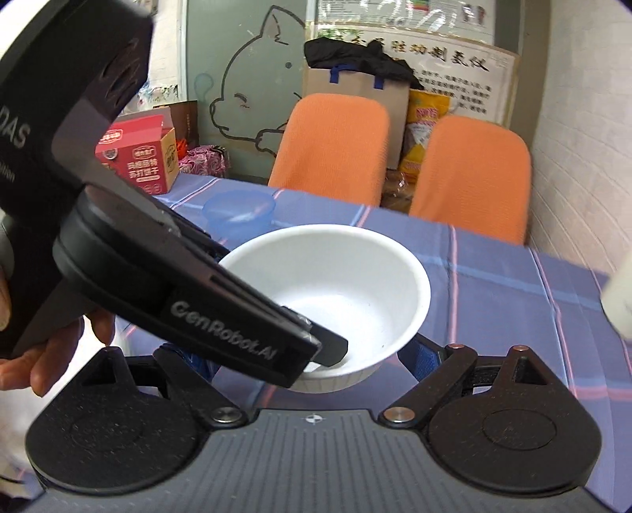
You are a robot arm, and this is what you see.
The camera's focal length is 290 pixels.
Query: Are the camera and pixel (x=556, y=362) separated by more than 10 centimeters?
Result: yep
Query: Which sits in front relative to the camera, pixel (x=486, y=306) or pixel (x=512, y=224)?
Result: pixel (x=486, y=306)
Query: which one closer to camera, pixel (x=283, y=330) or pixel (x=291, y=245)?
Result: pixel (x=283, y=330)
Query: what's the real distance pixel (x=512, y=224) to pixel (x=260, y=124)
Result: 129.1 centimeters
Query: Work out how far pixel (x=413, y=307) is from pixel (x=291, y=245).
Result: 7.8 centimeters
